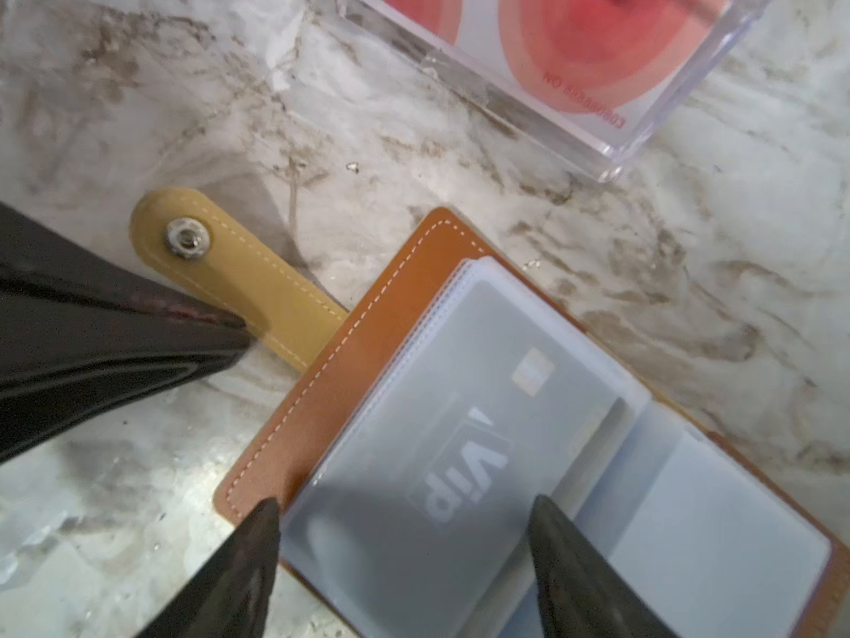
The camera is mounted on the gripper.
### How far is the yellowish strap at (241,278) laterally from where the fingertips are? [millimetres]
left: 46 mm

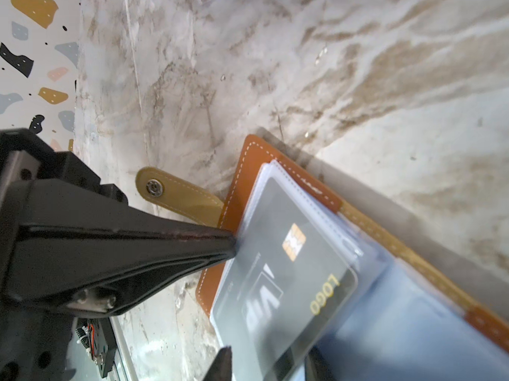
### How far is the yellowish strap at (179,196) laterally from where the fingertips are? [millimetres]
left: 46 mm

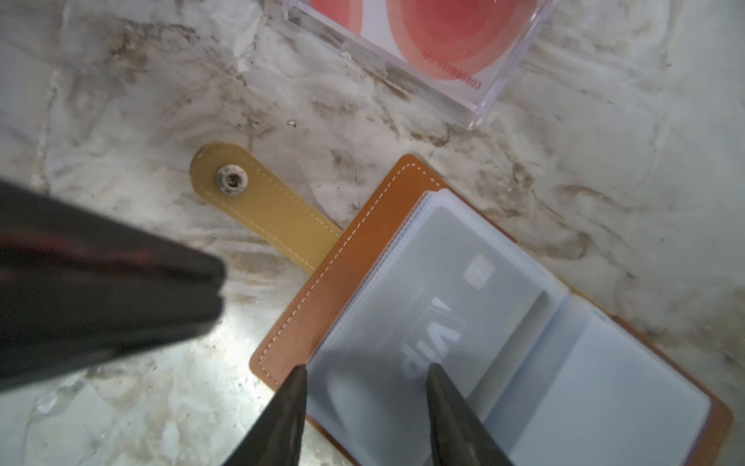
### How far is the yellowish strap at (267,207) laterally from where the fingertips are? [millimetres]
left: 41 mm

